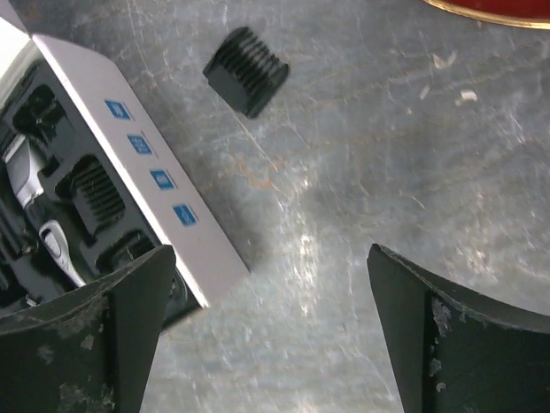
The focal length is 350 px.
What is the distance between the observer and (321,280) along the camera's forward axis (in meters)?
0.240

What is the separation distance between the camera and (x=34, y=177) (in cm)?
26.0

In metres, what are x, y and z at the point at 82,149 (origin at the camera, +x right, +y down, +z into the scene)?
(-0.127, -0.038, 0.227)

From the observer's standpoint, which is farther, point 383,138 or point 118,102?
point 118,102

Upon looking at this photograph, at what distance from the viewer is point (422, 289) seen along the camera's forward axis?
97mm

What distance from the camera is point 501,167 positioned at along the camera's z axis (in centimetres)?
19.2

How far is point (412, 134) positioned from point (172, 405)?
29.9cm

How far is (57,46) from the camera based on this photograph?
22.6cm

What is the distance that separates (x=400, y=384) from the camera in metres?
0.115

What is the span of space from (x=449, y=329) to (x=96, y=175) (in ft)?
0.733

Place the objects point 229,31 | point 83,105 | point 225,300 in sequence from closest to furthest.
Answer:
point 83,105, point 229,31, point 225,300

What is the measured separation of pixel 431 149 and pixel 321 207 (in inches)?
2.99

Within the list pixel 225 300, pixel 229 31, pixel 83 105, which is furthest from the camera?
pixel 225 300

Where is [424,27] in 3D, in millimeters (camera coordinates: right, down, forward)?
(85, -102, 195)

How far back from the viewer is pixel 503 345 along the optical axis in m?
0.063

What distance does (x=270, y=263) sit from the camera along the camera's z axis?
252 millimetres

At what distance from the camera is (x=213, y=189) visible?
259 millimetres

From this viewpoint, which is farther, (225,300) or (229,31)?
(225,300)

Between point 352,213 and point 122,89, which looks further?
point 122,89

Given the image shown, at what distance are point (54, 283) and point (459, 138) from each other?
0.300 meters

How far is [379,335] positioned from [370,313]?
0.053 ft

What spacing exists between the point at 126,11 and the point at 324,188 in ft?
0.669

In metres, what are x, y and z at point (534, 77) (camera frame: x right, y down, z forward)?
(0.137, -0.068, 0.181)
